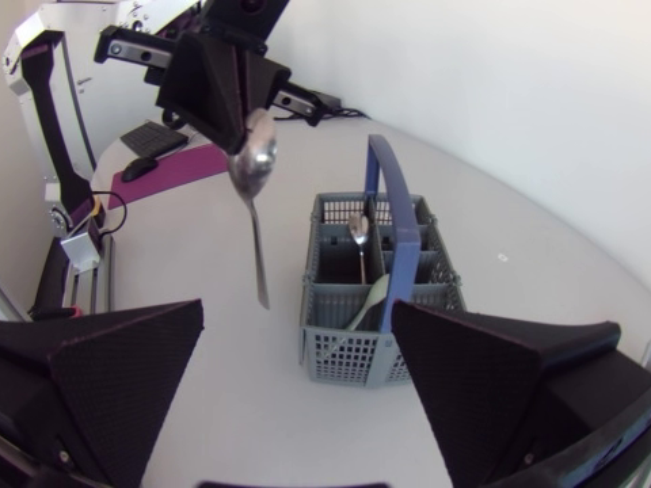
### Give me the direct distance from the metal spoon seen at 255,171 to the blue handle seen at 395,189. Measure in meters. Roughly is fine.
0.14 meters

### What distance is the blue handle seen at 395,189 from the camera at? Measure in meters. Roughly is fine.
0.23 meters

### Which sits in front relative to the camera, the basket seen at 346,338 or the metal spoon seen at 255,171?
the metal spoon

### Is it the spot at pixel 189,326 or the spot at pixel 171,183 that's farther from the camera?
the spot at pixel 171,183

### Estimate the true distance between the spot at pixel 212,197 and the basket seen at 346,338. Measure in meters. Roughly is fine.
0.51 meters

